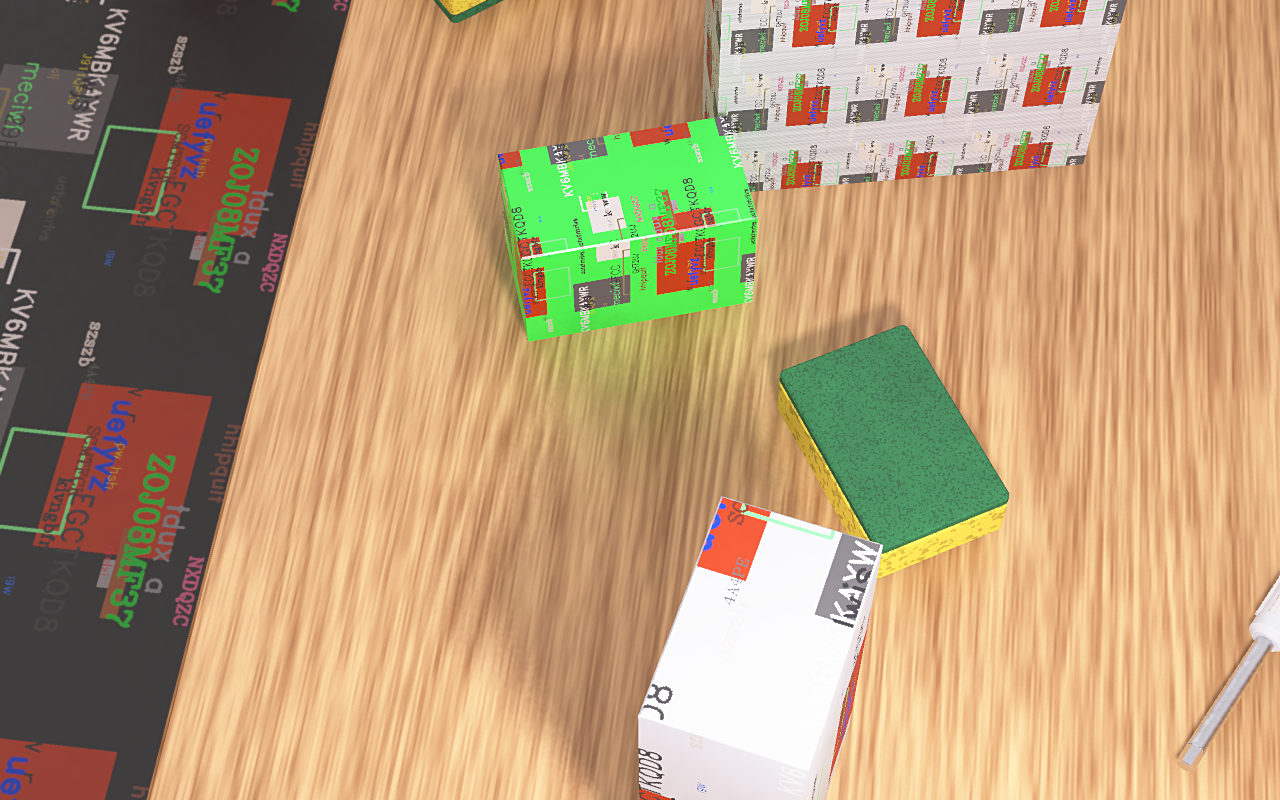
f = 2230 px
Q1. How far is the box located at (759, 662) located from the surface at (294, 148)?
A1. Straight-line distance, the box located at (759, 662) to the surface at (294, 148): 148.1 cm.

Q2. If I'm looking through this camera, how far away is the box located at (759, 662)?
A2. Along the camera's viewing axis, the box located at (759, 662) is 83.8 cm out.

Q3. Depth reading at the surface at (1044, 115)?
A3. The surface at (1044, 115) sits 114.0 cm from the camera.

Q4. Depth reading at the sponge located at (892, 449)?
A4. Relative to the camera, the sponge located at (892, 449) sits at a depth of 105.2 cm.

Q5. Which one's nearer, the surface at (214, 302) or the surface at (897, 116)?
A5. Of the surface at (214, 302) and the surface at (897, 116), nearest the camera position is the surface at (897, 116).

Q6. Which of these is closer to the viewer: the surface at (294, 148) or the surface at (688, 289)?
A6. Weighing the surface at (294, 148) against the surface at (688, 289) for camera distance, the nearer is the surface at (688, 289).

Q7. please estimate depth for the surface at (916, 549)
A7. Measured from the camera, the surface at (916, 549) is 104.1 cm away.

